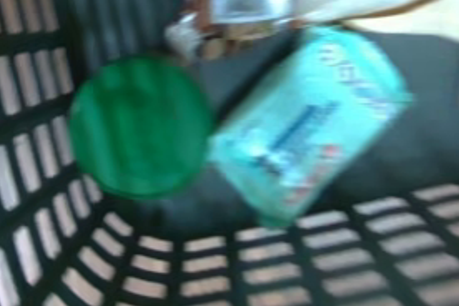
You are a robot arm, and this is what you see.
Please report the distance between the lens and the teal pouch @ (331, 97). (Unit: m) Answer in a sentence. Relative to the camera, the teal pouch @ (331, 97) sits at a depth of 0.31 m.
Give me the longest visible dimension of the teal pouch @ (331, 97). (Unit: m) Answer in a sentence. At its longest, the teal pouch @ (331, 97) measures roughly 0.12 m.
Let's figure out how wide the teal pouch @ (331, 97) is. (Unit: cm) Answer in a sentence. The teal pouch @ (331, 97) is roughly 7 cm across.
